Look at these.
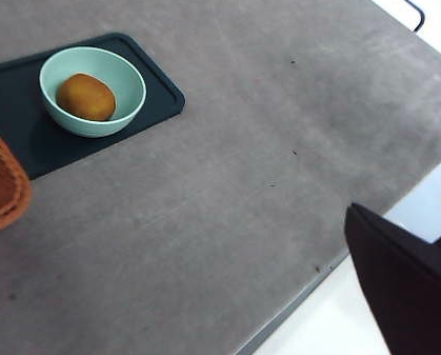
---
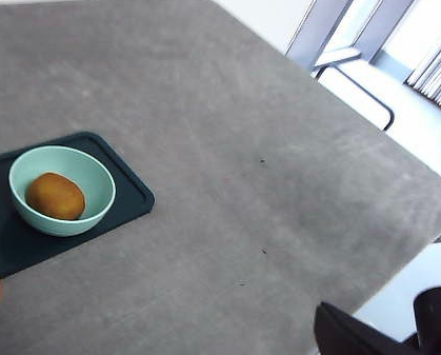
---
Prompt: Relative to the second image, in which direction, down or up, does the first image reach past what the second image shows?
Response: down

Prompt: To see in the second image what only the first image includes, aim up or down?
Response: down

